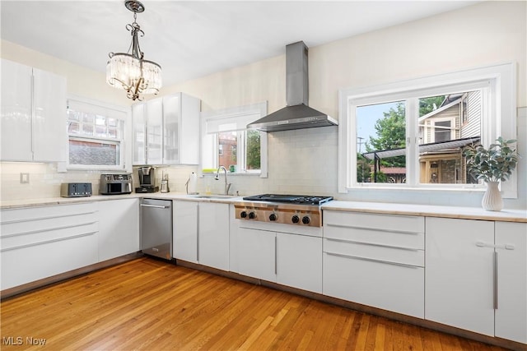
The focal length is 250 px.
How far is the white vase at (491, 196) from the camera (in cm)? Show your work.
Opposite edges: (492, 181), (492, 211)
True size ≈ 22.8 cm
Size in pixels = 211 - 181 = 30 px
Distance = focal length * true size / size in pixels = 250 * 22.8 / 30 = 190.0 cm
